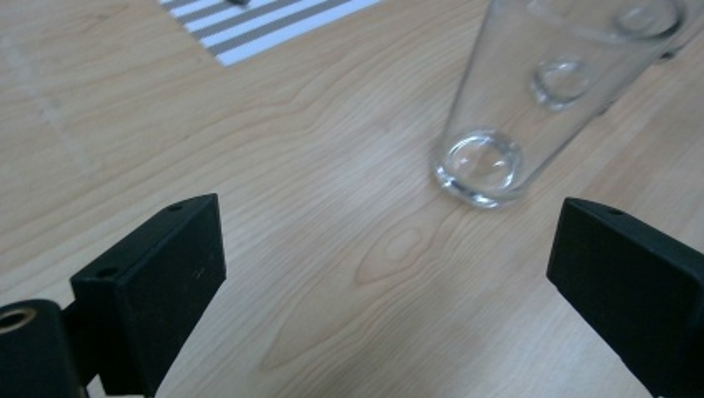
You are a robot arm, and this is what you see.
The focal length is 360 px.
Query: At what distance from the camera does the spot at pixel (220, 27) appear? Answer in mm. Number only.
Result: 273
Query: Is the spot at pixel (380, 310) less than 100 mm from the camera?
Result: no
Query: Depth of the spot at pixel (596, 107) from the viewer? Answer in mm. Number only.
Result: 139
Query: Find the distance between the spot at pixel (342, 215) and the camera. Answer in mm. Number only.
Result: 196
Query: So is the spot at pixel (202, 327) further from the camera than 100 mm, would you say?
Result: yes
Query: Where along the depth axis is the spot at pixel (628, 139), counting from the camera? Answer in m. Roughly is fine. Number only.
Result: 0.24
